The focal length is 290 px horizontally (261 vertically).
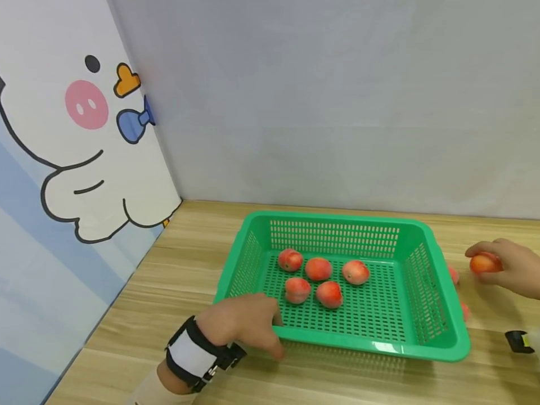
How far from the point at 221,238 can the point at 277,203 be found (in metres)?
0.179

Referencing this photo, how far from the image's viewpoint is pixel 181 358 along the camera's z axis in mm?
326

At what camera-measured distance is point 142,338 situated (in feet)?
1.666

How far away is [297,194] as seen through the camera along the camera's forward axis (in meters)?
0.735

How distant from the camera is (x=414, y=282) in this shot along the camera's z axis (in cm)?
49.8

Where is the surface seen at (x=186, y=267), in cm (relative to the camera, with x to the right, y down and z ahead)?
(-18.3, 15.9, 62.8)

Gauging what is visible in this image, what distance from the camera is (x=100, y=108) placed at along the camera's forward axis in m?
0.503

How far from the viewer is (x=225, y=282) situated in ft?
1.510

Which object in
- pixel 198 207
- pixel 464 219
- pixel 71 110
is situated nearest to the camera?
pixel 71 110

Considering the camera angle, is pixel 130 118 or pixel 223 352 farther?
pixel 130 118

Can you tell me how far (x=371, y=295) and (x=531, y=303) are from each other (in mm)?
257

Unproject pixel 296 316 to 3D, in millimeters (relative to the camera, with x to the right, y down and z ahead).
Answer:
(48, 224, 509)

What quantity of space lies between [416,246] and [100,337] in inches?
23.63

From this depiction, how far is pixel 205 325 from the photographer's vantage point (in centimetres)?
34.6

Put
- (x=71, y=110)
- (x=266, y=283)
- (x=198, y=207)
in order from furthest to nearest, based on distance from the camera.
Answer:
1. (x=198, y=207)
2. (x=266, y=283)
3. (x=71, y=110)

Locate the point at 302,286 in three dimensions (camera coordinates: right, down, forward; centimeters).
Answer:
(5.7, 16.5, 50.6)

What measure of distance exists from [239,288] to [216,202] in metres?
0.364

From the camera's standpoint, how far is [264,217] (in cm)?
58.2

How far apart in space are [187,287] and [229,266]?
6.11 inches

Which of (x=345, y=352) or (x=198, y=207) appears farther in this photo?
(x=198, y=207)

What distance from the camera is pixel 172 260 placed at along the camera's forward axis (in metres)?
0.650

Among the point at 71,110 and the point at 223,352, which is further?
the point at 71,110

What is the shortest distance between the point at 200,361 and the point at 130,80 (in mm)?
560
